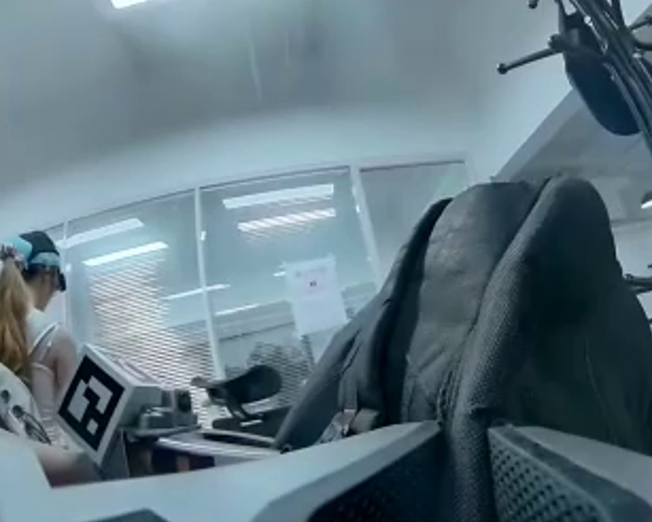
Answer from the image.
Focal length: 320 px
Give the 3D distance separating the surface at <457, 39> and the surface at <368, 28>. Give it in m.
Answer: 0.749 metres
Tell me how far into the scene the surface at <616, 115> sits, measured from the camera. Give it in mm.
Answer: 298 millimetres
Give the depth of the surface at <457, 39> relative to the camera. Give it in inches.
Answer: 88.1 inches
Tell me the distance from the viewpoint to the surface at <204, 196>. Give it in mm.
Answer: 2346 millimetres
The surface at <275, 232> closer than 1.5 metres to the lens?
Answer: no
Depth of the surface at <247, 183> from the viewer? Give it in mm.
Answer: 2366 millimetres
